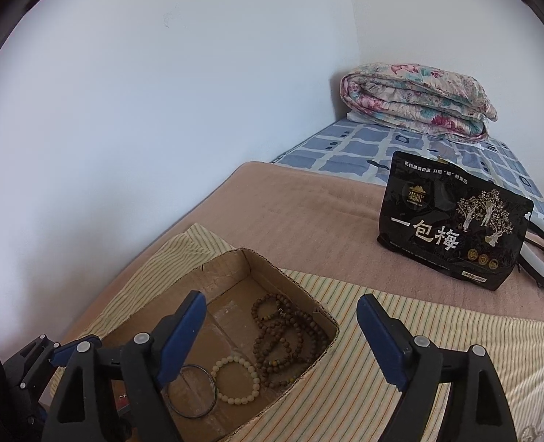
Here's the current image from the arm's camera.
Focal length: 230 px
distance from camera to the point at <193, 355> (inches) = 9
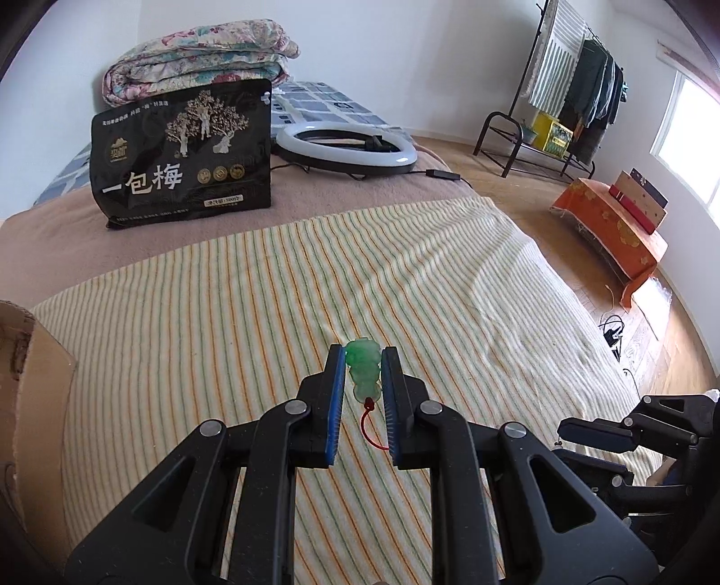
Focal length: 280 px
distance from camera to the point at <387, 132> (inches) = 20
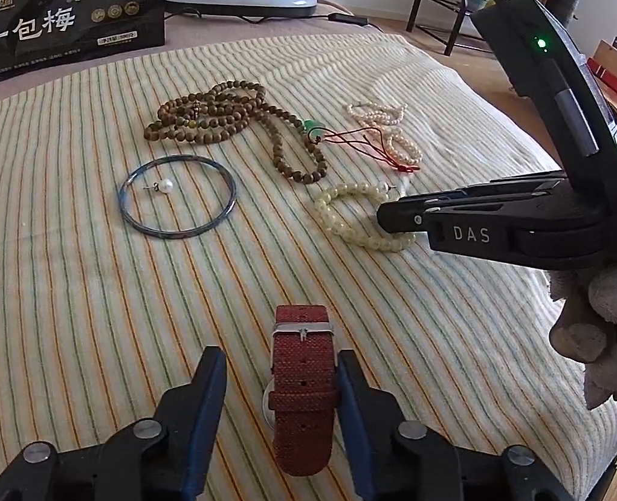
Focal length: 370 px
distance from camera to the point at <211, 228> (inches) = 8
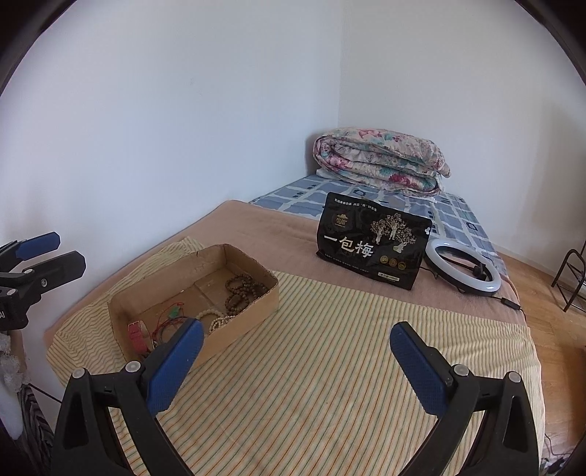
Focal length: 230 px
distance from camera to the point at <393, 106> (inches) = 48
